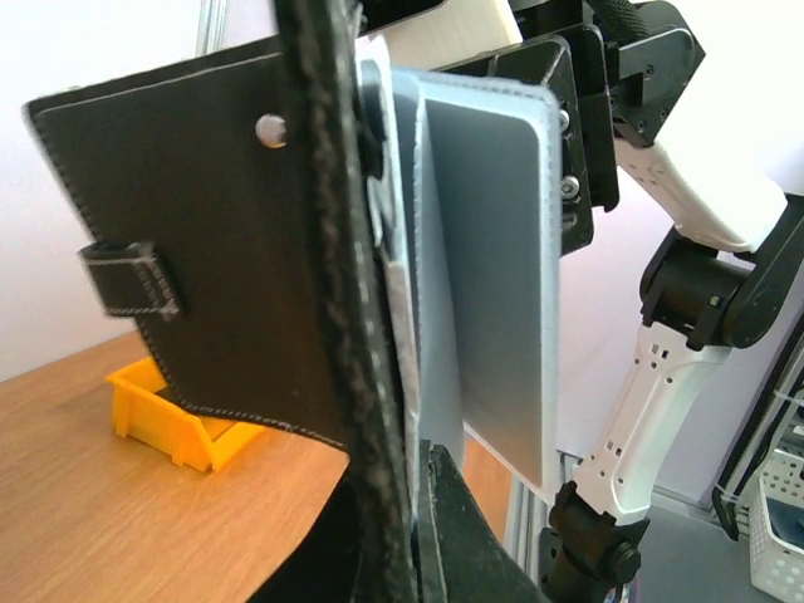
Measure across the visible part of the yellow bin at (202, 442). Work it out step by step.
Real size ≈ 18.1 cm
Edges: (107, 379), (233, 456)
Size in the image = √((233 − 107)² + (456 − 379)²) = 148 px
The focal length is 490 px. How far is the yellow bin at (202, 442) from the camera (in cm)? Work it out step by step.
Depth = focal length × real size / size in the image = 490 × 18.1 / 148 = 59.9 cm
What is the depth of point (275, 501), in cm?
58.7
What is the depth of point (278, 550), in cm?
52.4
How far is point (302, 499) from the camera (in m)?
0.60
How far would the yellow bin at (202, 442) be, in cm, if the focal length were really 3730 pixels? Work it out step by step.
Depth = focal length × real size / size in the image = 3730 × 18.1 / 148 = 456.2 cm
